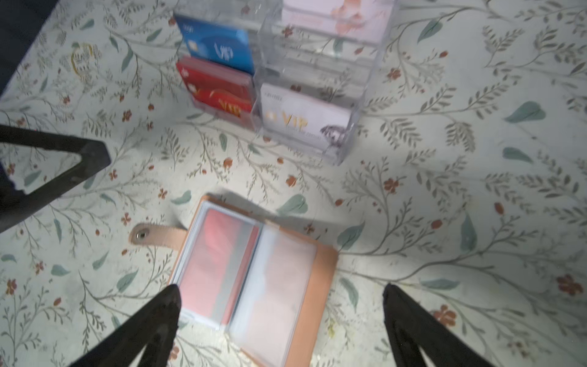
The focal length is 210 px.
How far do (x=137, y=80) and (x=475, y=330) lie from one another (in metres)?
0.458

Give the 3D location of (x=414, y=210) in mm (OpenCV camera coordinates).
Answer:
(121, 27, 188)

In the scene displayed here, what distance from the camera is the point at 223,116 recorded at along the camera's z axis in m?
0.246

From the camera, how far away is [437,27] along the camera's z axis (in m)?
0.221

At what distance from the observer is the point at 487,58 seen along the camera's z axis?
20.3cm

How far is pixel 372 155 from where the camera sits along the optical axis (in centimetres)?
20.6

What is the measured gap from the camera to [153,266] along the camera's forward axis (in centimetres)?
23.0

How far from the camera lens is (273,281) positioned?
0.179 meters

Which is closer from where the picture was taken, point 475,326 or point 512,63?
point 475,326

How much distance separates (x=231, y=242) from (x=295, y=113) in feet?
0.420

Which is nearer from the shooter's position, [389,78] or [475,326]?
[475,326]

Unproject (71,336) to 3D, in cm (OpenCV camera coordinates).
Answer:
(-23.8, 16.7, 23.2)

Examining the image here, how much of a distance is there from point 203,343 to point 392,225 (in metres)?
0.210

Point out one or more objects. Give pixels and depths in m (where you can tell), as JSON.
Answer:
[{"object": "snap", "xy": [141, 235], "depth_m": 0.200}, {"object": "facing page", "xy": [278, 286], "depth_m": 0.177}, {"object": "clear acrylic box", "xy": [366, 95]}]

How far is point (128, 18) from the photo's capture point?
33.4 centimetres

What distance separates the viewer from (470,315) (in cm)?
16.3

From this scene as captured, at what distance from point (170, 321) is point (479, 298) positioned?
22.2 centimetres
